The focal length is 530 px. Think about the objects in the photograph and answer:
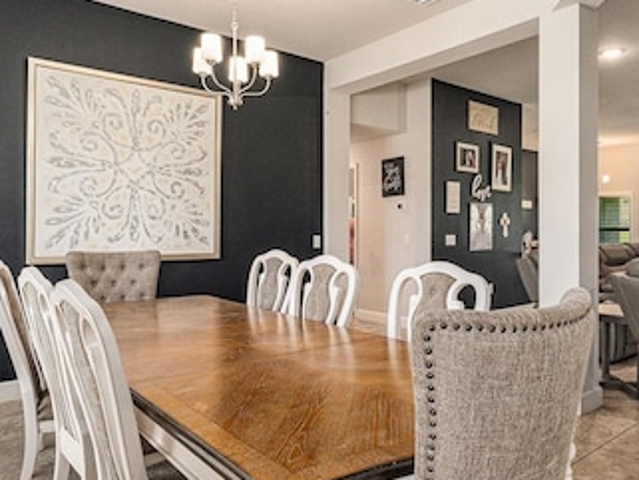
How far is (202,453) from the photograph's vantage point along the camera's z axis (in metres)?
1.08

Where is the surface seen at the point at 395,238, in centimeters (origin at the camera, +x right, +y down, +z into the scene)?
(95, -3, 642)

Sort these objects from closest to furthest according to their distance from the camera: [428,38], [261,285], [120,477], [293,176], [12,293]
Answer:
[120,477], [12,293], [261,285], [428,38], [293,176]

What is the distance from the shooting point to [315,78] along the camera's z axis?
5.19 meters

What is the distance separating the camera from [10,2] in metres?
3.67

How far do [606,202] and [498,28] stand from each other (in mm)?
7489

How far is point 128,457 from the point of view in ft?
3.76

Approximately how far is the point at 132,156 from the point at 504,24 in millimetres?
2864

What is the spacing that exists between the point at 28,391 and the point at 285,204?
3022 mm

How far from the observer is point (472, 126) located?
6421 millimetres

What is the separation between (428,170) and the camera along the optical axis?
5.97 m

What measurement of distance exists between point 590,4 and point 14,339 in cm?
349

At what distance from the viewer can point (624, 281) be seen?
278cm

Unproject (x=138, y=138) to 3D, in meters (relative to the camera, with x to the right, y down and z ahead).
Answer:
(-1.36, -0.78, 4.09)

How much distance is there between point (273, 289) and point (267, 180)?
1.79 meters

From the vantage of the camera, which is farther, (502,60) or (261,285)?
(502,60)

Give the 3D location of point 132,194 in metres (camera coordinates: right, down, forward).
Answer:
(-1.39, -0.35, 4.07)

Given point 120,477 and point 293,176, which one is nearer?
point 120,477

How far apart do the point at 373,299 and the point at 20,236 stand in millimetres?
4124

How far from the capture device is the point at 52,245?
378cm

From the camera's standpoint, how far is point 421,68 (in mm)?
4509

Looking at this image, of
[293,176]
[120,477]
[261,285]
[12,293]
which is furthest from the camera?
[293,176]

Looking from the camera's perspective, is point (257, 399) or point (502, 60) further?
point (502, 60)
